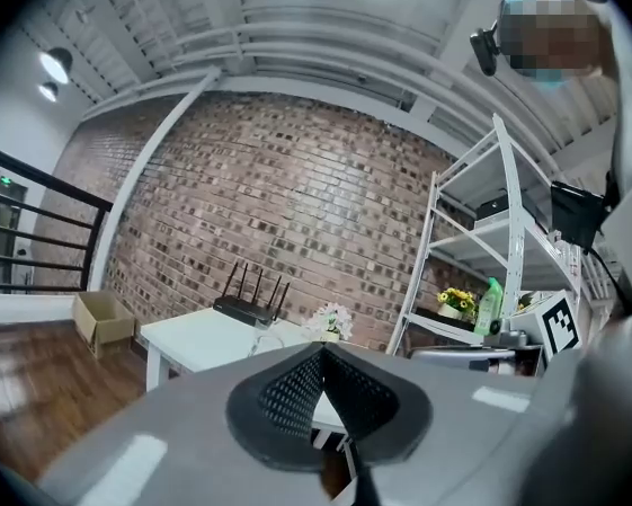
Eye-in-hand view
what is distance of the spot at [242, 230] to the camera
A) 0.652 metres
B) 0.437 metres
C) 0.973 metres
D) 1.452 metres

C

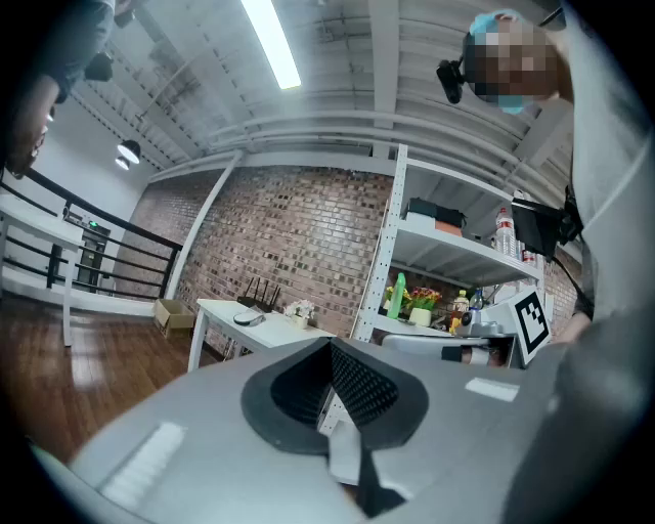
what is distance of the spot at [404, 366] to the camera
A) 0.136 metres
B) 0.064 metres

B

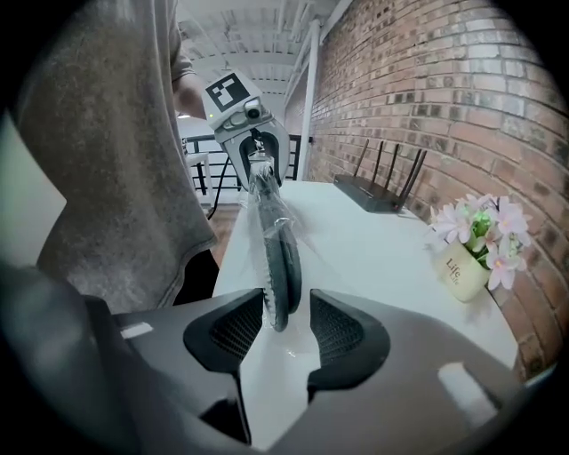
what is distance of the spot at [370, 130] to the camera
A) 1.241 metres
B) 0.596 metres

B

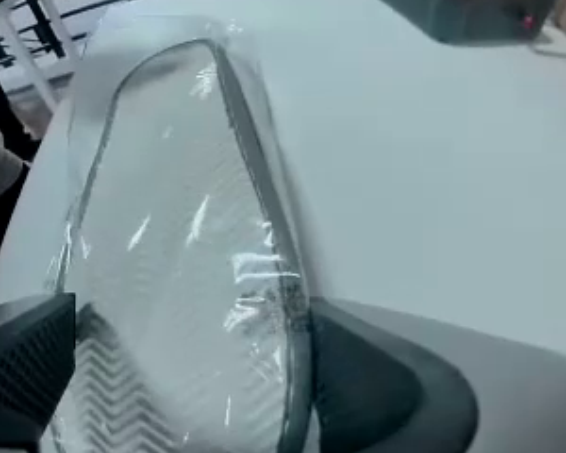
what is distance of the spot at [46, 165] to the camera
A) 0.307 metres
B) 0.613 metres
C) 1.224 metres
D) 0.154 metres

D

